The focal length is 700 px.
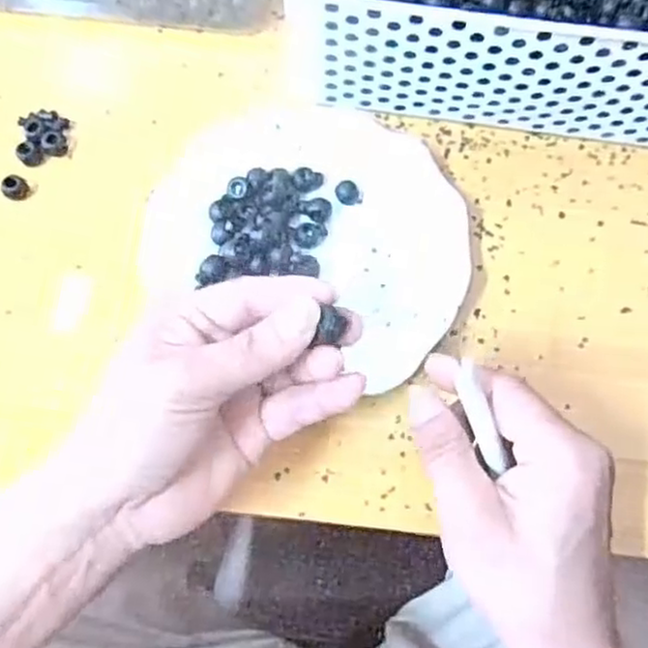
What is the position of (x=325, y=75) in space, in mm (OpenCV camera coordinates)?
(1, -153, 425)

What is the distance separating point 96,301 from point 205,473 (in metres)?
0.16

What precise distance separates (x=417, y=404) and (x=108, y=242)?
23.1cm

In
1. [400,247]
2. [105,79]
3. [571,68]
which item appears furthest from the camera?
[105,79]

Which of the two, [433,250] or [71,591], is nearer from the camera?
[71,591]

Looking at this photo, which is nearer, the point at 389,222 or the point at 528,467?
the point at 528,467

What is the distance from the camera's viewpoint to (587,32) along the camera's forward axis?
1.169ft

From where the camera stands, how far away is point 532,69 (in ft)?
1.26

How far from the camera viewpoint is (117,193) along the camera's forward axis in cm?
44.7

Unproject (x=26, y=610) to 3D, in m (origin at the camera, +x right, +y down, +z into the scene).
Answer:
(-0.120, 0.115, 0.294)

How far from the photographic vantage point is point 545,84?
0.40 m

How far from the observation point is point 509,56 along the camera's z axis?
37.6 cm

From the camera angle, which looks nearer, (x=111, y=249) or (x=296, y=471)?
(x=296, y=471)

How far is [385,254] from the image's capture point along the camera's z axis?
42.3 cm

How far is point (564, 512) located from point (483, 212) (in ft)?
0.72

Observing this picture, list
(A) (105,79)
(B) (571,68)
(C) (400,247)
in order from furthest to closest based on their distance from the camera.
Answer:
(A) (105,79), (C) (400,247), (B) (571,68)

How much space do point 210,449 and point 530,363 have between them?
19.5 centimetres

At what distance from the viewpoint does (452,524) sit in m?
0.29

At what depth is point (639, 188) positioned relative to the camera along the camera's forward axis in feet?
1.46

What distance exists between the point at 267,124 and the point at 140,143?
0.287 feet

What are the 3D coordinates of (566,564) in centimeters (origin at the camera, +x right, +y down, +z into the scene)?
(9.4, 9.2, 27.4)

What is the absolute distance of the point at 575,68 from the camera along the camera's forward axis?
14.89 inches

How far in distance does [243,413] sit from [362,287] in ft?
0.42
